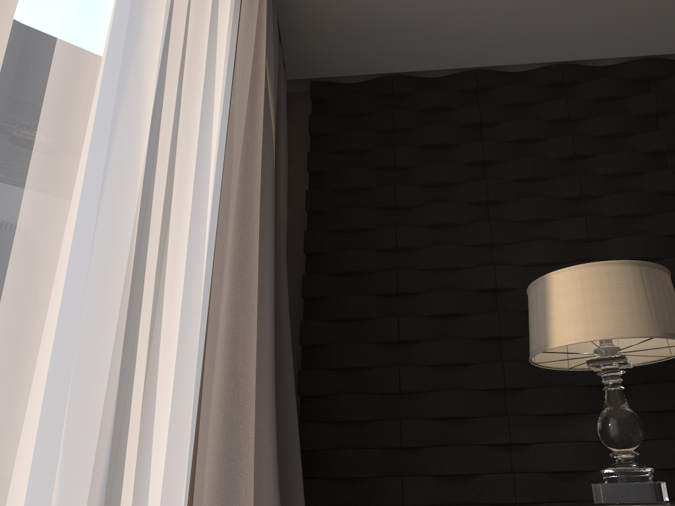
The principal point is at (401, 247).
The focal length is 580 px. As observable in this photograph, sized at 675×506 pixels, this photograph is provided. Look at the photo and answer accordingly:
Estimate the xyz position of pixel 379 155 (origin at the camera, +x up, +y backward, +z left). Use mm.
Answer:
(414, -2628, 99)

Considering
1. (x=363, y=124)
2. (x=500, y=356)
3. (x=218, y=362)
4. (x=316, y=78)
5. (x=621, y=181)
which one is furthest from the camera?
(x=316, y=78)

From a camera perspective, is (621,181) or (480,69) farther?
(480,69)

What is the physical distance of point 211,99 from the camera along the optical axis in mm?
1415

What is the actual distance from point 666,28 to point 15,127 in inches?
104

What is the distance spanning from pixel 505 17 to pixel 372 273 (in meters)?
1.23

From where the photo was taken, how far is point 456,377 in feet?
7.39

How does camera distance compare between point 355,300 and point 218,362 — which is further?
point 355,300

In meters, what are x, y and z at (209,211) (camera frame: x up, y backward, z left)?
(0.08, -1.38, 0.46)

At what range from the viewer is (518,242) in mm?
2433

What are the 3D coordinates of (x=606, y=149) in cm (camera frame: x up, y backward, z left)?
(44, -258, -91)

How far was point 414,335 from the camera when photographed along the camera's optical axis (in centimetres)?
230

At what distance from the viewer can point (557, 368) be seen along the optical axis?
193 cm

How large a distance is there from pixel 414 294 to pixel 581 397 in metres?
0.75

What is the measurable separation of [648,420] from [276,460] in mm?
1378

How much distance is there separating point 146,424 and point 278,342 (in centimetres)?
101

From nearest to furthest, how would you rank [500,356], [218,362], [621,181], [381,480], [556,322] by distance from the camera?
[218,362], [556,322], [381,480], [500,356], [621,181]

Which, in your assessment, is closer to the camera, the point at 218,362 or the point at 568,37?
the point at 218,362

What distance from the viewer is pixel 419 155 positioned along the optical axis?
103 inches

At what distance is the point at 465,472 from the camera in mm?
2085

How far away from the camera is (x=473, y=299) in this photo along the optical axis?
2351mm

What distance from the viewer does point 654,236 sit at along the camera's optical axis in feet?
7.81

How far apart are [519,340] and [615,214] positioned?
2.25ft
